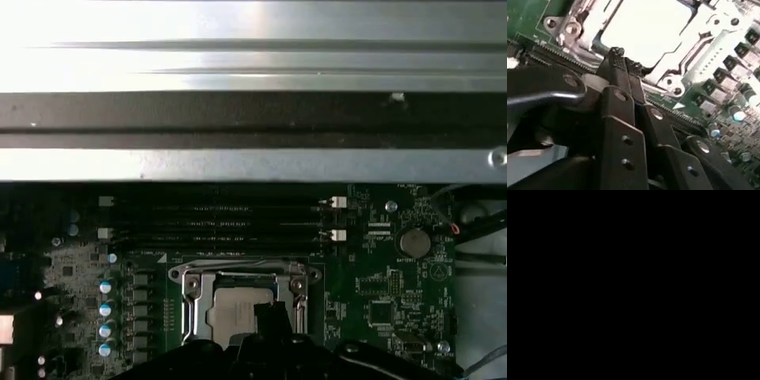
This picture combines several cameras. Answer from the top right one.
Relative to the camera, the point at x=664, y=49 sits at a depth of 20.3 centimeters.
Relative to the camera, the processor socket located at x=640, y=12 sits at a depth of 18.9 centimeters.
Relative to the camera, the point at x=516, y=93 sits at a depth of 9.1 centimeters.
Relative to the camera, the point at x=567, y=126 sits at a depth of 10.8 centimeters.
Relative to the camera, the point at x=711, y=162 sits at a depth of 11.2 centimeters.
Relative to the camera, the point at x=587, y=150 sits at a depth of 10.1 centimeters.
